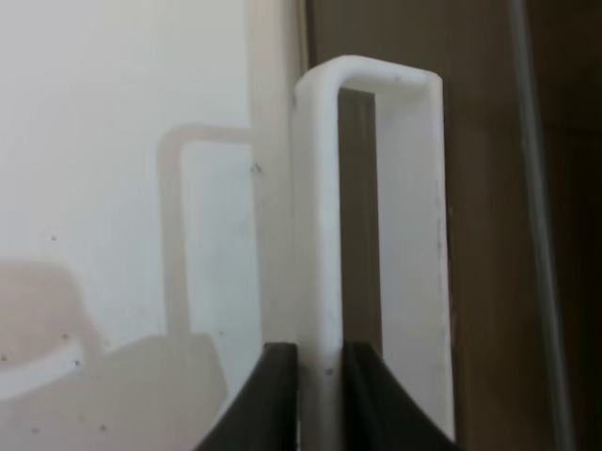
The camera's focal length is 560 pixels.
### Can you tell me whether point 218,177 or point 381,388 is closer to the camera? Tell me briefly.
Point 381,388 is closer.

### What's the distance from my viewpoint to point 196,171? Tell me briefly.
Approximately 18.0cm.

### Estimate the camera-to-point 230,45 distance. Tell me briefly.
Approximately 19.0cm.

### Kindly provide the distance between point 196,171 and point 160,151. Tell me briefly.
Around 1.3cm.

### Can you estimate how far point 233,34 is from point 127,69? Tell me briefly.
Roughly 4.0cm in a straight line.

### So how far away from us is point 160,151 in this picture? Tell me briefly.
Close to 17.4cm.

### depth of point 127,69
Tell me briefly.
It's about 17.1cm away.

